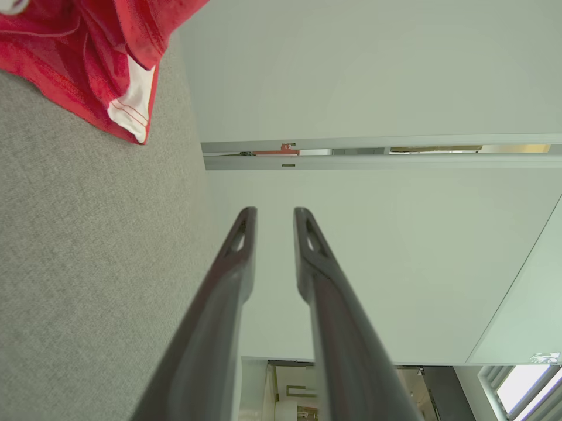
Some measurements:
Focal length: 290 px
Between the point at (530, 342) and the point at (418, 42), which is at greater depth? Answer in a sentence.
The farther one is the point at (530, 342).
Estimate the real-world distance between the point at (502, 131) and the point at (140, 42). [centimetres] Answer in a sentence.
I get 83.5 cm.
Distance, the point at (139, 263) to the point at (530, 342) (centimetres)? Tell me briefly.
Around 150.5 cm, point to point.
